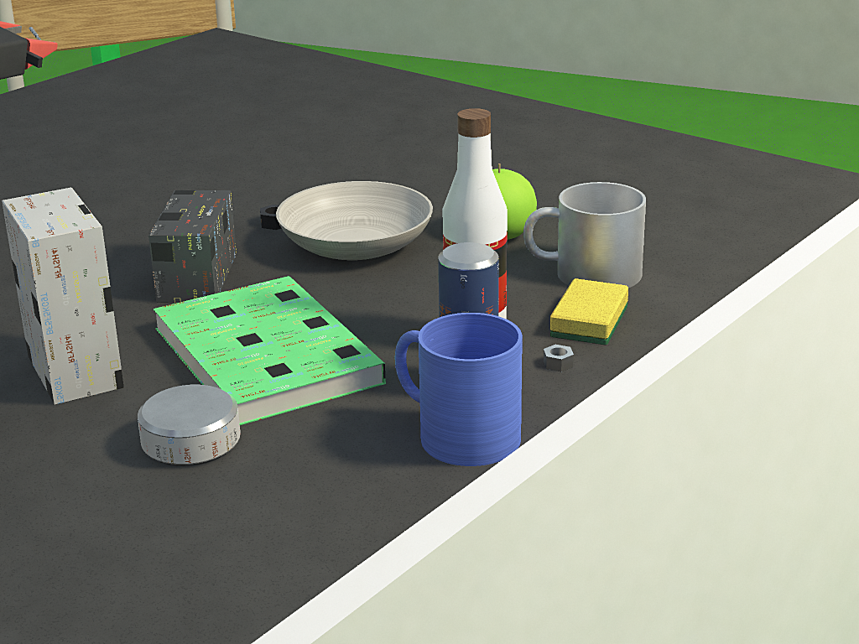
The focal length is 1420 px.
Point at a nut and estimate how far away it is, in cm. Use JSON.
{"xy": [558, 357], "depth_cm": 132.3}
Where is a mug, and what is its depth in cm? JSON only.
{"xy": [466, 389], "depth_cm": 115.3}
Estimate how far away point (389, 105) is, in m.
2.024
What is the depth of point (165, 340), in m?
1.397
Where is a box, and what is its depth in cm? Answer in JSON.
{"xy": [192, 245], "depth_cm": 143.9}
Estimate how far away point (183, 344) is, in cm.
134.2
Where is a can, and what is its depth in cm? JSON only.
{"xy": [189, 425], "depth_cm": 118.6}
